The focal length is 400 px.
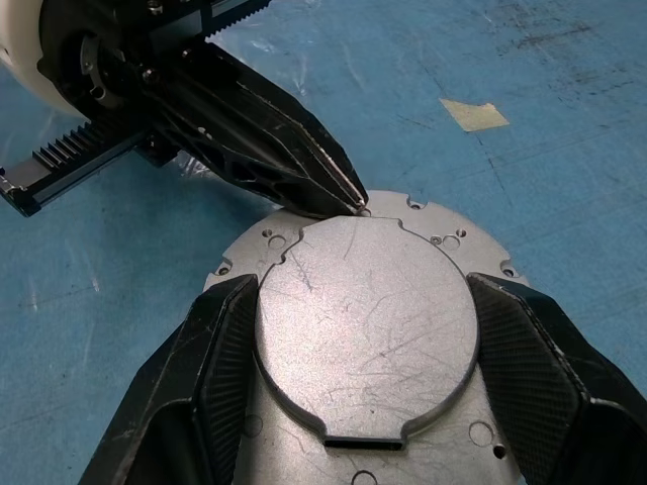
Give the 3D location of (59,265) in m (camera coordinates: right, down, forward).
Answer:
(-0.100, 0.008, 0.154)

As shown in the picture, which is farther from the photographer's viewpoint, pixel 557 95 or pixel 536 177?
pixel 557 95

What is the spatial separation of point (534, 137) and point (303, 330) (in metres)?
0.17

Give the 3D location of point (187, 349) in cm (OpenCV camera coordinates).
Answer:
(-2.3, 1.8, 7.0)

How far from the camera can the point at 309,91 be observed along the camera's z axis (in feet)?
0.71

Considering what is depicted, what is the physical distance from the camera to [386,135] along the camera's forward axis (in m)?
0.20

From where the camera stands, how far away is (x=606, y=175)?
181 millimetres

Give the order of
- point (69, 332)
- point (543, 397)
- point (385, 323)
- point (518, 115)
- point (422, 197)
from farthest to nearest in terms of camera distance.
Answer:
point (518, 115) → point (422, 197) → point (69, 332) → point (385, 323) → point (543, 397)

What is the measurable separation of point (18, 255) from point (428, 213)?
15.5 cm

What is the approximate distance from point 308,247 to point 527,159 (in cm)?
13.5

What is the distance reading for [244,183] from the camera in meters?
0.12

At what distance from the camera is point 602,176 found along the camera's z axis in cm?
18.1

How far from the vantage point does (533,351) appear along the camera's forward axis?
0.237 ft

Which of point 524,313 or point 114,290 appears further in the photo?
point 114,290

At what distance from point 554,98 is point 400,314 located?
18.7 cm

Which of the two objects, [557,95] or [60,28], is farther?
[557,95]

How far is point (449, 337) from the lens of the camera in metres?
0.09

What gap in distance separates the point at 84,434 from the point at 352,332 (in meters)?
0.09

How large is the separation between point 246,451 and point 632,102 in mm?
252

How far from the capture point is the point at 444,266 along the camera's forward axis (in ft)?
0.33

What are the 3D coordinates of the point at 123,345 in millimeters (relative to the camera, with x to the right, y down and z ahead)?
(-66, 35, 136)

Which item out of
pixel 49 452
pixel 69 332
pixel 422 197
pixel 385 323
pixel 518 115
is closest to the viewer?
pixel 385 323

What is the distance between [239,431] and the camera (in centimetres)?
8.3
